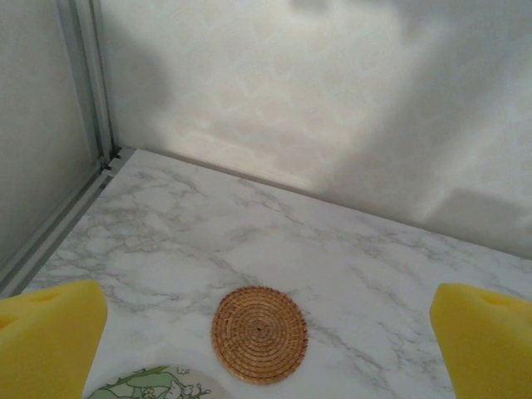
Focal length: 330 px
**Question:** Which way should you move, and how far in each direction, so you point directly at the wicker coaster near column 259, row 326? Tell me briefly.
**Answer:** Move the gripper 1.0 cm left and 22.9 cm down.

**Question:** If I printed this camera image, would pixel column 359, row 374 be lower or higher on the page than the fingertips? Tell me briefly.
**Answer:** In the camera image, pixel column 359, row 374 appears lower than the fingertips.

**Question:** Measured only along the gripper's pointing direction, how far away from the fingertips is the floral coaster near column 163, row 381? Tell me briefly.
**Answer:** Still 11.1 cm.

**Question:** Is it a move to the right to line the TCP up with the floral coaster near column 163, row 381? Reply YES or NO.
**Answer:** NO

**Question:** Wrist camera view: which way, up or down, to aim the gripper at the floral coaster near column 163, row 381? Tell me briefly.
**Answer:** Down.

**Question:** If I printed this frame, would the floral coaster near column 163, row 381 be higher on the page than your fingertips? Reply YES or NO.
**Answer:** NO.

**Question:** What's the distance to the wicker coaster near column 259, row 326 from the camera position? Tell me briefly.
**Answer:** Close to 36.1 cm.

